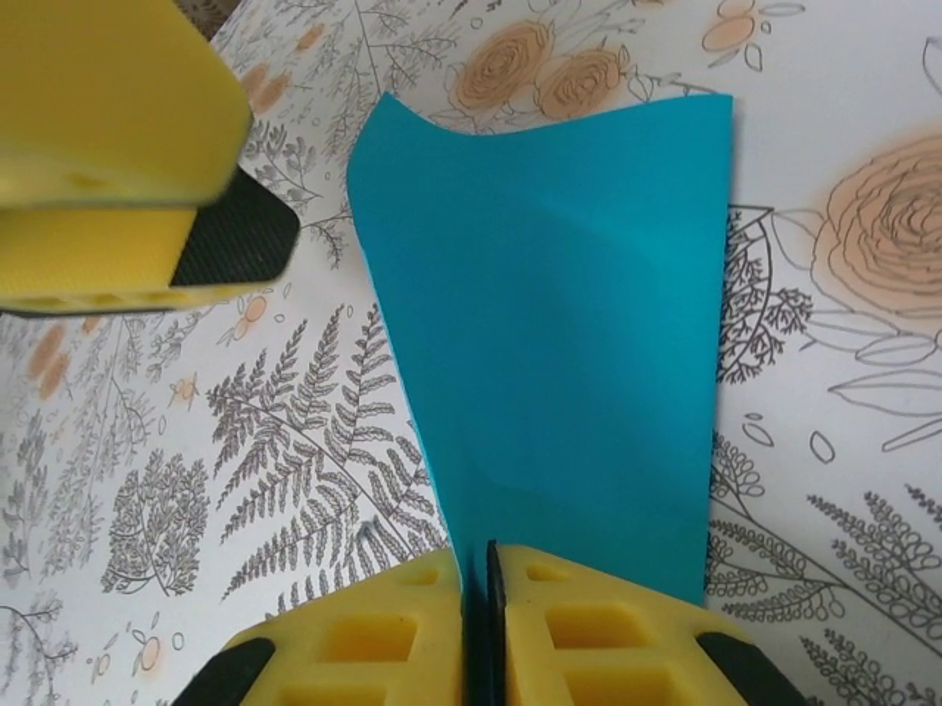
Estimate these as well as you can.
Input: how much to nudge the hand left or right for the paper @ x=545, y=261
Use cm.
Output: right by 1.6 cm
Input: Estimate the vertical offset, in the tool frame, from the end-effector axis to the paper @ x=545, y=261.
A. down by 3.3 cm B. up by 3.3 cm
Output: B. up by 3.3 cm
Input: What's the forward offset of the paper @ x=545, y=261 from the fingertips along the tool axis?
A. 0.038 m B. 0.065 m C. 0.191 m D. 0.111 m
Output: B. 0.065 m
